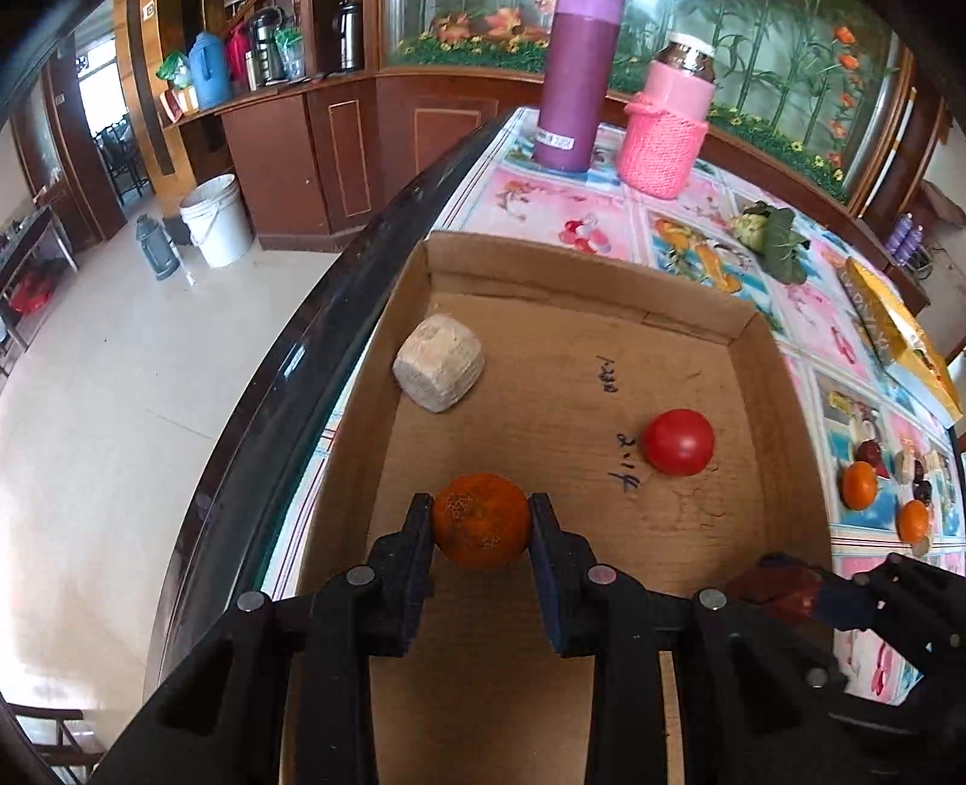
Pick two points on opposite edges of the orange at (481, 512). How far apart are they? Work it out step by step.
True size ≈ 3.0 cm
Opposite edges: (481, 473), (481, 568)
Size in pixels = 568 - 473 = 95 px
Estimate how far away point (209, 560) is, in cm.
12.3
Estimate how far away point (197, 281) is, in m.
1.31
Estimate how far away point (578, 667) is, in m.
0.11
